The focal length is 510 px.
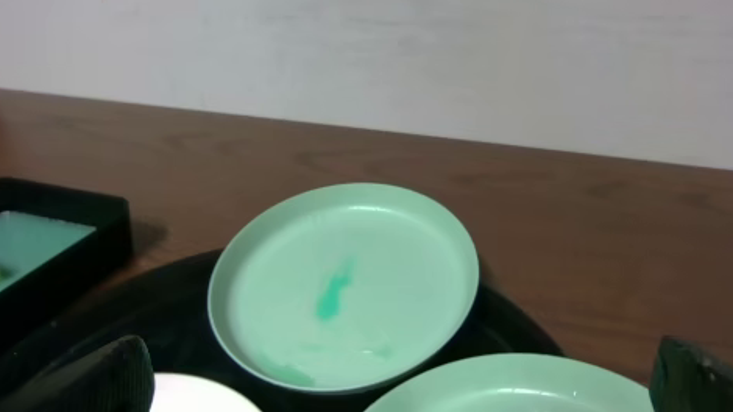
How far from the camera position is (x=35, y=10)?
2.647 feet

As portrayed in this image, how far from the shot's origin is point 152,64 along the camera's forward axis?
76.2 cm

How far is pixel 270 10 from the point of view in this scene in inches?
25.24

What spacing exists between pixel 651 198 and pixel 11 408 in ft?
1.68

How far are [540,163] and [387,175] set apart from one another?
0.555ft

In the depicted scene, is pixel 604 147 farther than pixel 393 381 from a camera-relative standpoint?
Yes

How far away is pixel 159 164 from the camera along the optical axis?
602mm

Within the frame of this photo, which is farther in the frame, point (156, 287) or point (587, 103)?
point (587, 103)

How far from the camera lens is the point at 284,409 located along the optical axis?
0.960 ft

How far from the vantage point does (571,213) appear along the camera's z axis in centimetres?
45.6

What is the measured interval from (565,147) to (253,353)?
1.378 ft

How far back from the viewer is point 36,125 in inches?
29.26

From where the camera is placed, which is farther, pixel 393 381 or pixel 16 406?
pixel 393 381

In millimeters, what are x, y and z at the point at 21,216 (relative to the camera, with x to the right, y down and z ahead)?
(-323, 9, 488)

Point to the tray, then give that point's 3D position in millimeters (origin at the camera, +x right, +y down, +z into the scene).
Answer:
[173,298], at (-139, 67, 377)

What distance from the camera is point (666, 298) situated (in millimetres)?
352

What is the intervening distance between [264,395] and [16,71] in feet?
2.87

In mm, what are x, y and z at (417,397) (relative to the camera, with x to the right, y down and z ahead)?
(28, 102, 272)
